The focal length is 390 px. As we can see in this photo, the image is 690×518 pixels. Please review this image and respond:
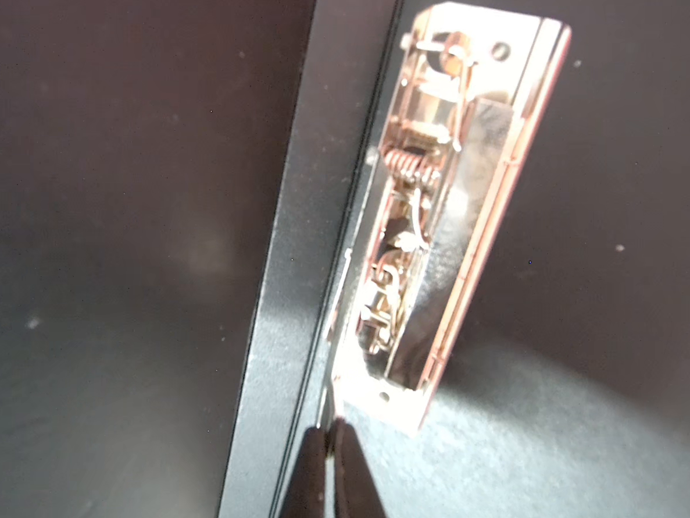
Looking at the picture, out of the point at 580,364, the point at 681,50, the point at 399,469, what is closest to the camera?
the point at 681,50

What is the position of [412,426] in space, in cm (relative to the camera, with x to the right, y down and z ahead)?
(1.7, 4.1, 10.7)

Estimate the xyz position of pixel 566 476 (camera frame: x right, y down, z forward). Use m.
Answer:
(0.054, 0.049, 0.104)

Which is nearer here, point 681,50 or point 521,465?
point 681,50

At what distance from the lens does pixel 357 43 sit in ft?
0.31

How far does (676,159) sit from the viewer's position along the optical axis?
7.8 cm

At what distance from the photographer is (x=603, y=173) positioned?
0.08 metres

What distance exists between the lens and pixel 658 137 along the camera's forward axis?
0.08 metres

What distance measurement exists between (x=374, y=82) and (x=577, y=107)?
0.150 ft

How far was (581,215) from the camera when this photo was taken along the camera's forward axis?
0.09 meters

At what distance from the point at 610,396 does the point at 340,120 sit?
89mm

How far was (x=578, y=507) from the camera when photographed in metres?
0.10

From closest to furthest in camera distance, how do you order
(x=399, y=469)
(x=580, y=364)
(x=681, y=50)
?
(x=681, y=50) < (x=580, y=364) < (x=399, y=469)

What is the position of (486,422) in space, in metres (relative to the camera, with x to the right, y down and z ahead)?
(0.036, 0.039, 0.108)

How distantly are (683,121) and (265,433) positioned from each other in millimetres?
140

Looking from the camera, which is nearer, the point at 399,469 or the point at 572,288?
the point at 572,288

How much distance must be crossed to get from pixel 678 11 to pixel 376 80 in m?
0.06

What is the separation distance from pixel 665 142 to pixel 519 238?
0.103 ft

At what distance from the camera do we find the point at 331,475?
8.5 centimetres

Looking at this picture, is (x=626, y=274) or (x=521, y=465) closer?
(x=626, y=274)

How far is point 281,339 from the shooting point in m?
0.13

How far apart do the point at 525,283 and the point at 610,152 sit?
0.03 metres

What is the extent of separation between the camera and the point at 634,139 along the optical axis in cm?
8.0
